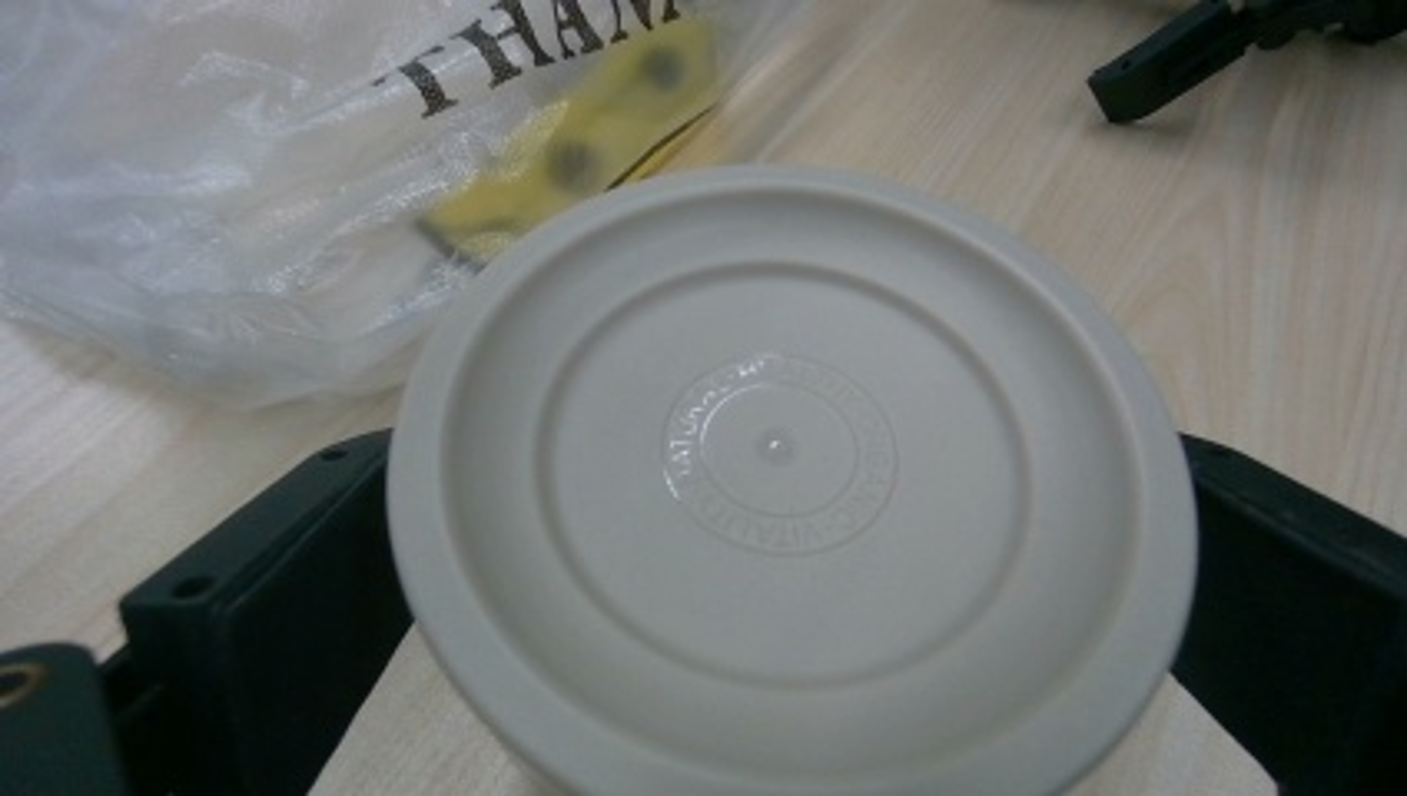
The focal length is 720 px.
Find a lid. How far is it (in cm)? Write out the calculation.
Pixel: (794, 532)
Edge pixels: (393, 480), (1186, 480)
Size in the image = 1186 - 393 = 793 px
Real size ≈ 7.3 cm
Depth = focal length · real size / size in the image = 720 · 7.3 / 793 = 6.6 cm
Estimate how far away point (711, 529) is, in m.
0.073
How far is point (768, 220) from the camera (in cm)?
9.1
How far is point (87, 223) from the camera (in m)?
0.138
